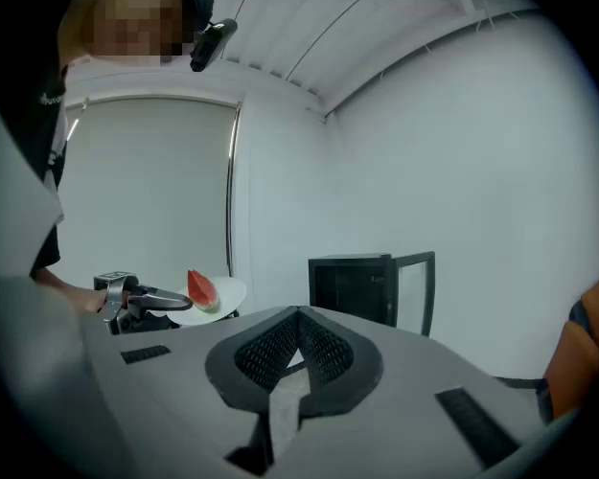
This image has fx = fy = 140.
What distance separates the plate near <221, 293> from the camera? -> 249 millimetres
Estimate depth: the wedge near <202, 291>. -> 197 millimetres
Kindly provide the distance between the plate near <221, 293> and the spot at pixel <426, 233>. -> 1238 millimetres
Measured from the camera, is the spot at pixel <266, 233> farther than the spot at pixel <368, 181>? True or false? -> false
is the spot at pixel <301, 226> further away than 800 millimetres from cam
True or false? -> true
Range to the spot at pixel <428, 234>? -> 842 millimetres
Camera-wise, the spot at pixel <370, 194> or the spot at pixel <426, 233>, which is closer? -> the spot at pixel <426, 233>
